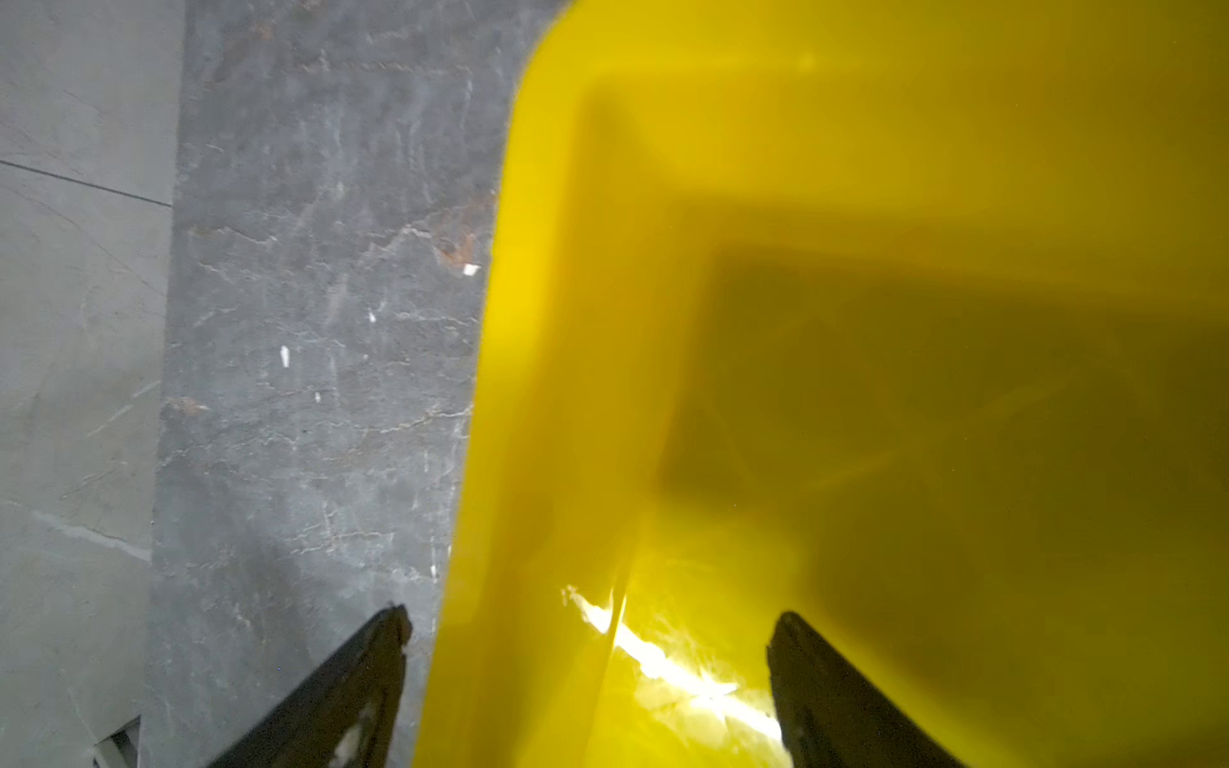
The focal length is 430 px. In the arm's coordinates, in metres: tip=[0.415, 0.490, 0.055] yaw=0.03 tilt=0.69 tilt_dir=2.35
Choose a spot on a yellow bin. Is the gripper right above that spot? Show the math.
Yellow bin: at (855, 361)
Spot straight below the gripper: (648, 567)
Gap right in the picture ≈ 0.053 m
Gap up in the picture ≈ 0.055 m
Picture right, in the arm's axes = (cos(yaw), sin(yaw)) = (cos(0.03), sin(0.03)) = (1.000, 0.030)
Picture up, in the arm's axes = (-sin(yaw), cos(yaw)) = (-0.030, 1.000)
Move = gap right × picture right + gap up × picture up = 0.053 × (1.000, 0.030) + 0.055 × (-0.030, 1.000) = (0.051, 0.057) m
Target = tip + move = (0.415, 0.490) + (0.051, 0.057) = (0.466, 0.547) m
Distance to move = √(0.051² + 0.057²) = 0.076 m
Lined up (within 0.02 m)? 0.076 ≥ 0.02, so no
